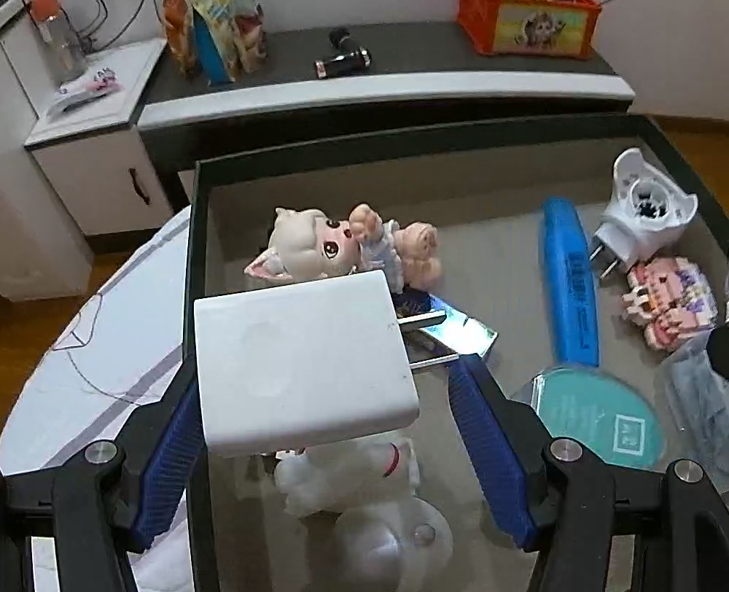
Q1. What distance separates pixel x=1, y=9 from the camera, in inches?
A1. 24 in

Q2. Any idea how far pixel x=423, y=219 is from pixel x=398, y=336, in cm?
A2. 16 cm

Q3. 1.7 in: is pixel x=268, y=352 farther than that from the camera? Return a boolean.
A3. true

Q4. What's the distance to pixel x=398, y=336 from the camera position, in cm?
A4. 11 cm

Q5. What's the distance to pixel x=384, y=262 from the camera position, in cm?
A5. 19 cm

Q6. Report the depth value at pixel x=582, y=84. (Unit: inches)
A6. 35 in

